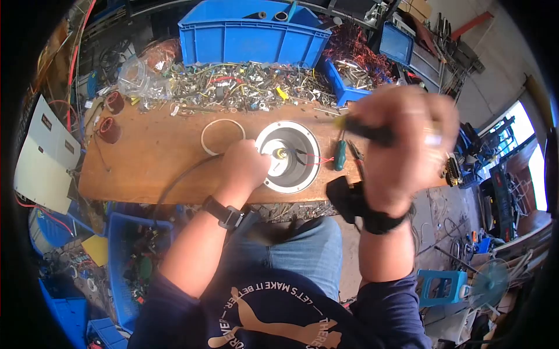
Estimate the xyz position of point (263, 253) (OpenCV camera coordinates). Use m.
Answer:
(-0.068, 0.237, 0.491)

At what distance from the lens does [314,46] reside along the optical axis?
1.563 feet

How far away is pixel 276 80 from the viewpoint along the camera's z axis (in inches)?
19.54

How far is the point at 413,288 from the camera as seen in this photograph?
0.18m

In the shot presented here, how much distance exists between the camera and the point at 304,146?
0.38 m

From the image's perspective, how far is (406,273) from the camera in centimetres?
19.9

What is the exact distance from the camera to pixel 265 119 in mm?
464

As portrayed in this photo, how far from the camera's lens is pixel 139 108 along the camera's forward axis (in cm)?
35.8

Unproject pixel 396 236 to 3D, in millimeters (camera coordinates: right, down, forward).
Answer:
(133, 76, 177)

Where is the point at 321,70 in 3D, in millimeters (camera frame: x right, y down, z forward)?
(125, -369, 555)

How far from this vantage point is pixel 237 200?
0.856ft

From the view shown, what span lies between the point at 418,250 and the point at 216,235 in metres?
1.82

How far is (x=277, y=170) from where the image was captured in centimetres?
41.0
